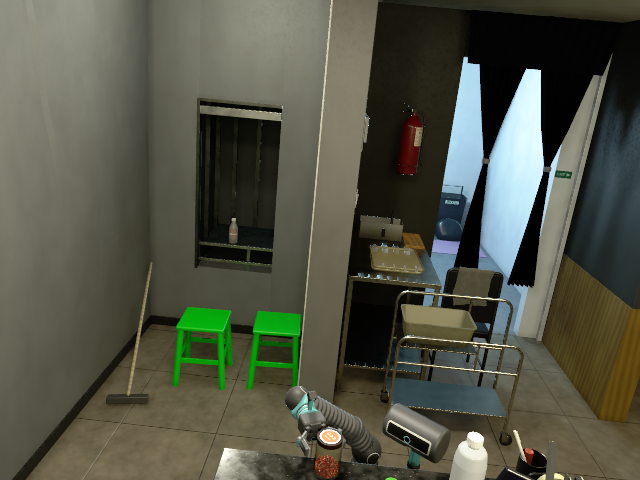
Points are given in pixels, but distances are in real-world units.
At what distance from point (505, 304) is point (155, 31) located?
4293mm

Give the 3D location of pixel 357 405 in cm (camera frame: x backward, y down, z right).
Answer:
(-357.9, 115.9, 26.3)

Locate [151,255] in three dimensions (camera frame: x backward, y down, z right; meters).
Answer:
(-4.245, 0.129, -1.400)

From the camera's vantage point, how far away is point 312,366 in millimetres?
3358

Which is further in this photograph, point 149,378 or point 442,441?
point 149,378

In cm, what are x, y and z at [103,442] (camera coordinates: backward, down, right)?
(-301.5, 119.5, -127.7)

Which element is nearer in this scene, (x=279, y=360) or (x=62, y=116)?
(x=62, y=116)

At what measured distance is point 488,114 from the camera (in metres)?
4.156

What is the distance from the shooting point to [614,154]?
3846 mm

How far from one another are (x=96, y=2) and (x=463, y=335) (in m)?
2.932

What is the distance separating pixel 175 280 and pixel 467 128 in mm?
5389

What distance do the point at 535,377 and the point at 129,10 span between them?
4.078 meters

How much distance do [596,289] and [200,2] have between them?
3.612 meters

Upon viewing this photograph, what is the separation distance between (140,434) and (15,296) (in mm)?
1173

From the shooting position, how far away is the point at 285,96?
3.802 metres

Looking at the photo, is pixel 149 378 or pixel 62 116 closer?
pixel 62 116

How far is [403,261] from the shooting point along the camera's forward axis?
3756 mm

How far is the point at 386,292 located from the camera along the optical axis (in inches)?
187.63

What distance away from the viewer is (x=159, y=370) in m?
3.769

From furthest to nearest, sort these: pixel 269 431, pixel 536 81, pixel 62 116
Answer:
pixel 536 81
pixel 269 431
pixel 62 116

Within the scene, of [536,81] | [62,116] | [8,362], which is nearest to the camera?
[8,362]

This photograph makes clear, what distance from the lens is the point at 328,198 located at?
3014 mm

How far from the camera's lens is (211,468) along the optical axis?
289.7 cm
